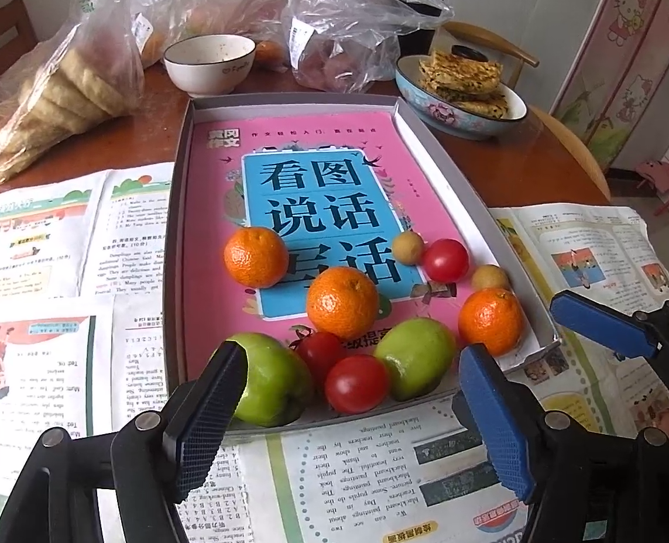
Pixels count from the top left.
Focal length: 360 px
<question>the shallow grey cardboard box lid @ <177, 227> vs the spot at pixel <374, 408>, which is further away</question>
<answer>The shallow grey cardboard box lid @ <177, 227>.</answer>
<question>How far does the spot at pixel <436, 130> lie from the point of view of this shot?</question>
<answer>Approx. 40.2cm.</answer>
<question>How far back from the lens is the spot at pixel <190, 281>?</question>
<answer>Approx. 22.0cm.</answer>
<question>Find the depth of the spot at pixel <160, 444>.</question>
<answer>Approx. 7.1cm.</answer>
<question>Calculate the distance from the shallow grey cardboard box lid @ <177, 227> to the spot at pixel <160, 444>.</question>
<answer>Approx. 18.8cm.</answer>
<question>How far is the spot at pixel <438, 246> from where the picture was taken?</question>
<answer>Approx. 23.5cm.</answer>
